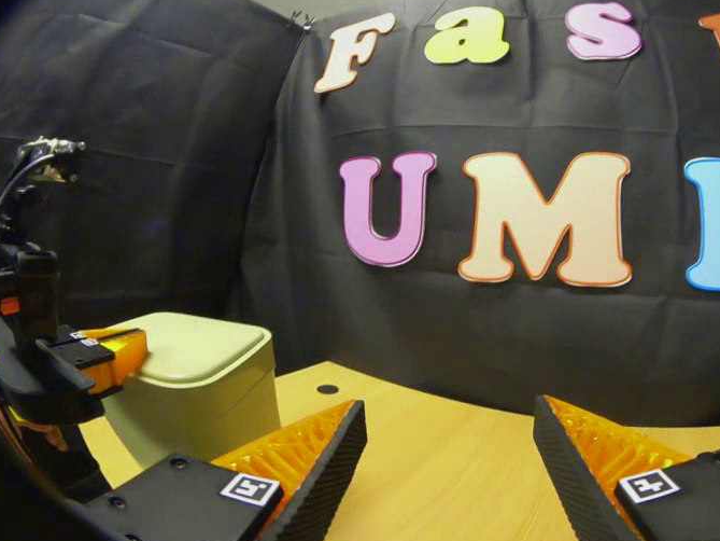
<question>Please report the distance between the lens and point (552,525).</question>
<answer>Approximately 28.4 centimeters.</answer>
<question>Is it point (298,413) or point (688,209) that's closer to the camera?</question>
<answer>Point (688,209).</answer>
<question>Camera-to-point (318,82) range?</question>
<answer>Approximately 106.7 centimeters.</answer>
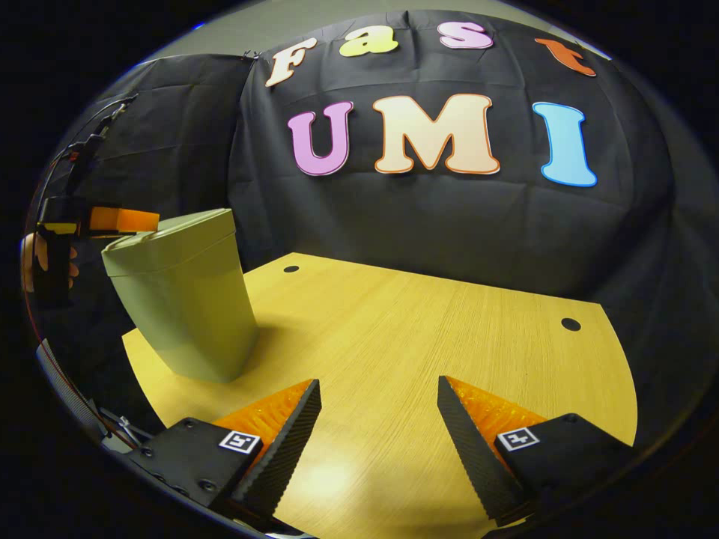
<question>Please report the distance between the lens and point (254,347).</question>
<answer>Approximately 40.0 centimeters.</answer>
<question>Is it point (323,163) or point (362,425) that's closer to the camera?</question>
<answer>Point (362,425).</answer>
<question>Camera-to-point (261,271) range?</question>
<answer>Approximately 77.1 centimeters.</answer>
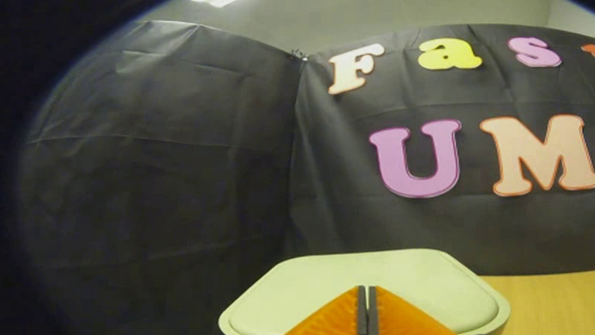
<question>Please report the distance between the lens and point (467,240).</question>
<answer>Approximately 55.2 centimeters.</answer>
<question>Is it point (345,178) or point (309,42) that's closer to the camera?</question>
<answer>Point (345,178).</answer>
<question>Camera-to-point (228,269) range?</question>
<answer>Approximately 72.0 centimeters.</answer>
